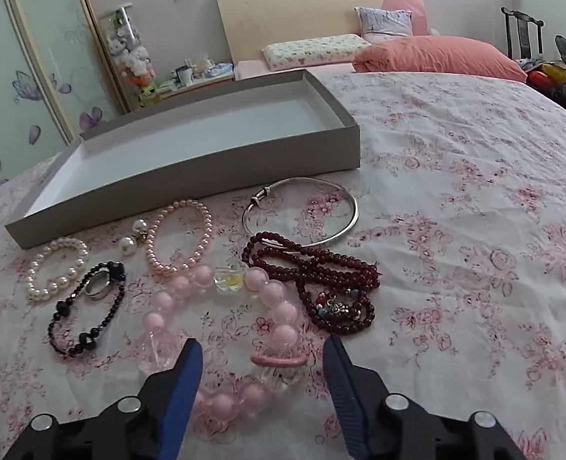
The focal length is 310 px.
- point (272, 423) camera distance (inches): 4.1
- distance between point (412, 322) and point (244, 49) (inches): 87.5
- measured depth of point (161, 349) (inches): 5.2
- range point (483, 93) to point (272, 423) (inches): 19.0
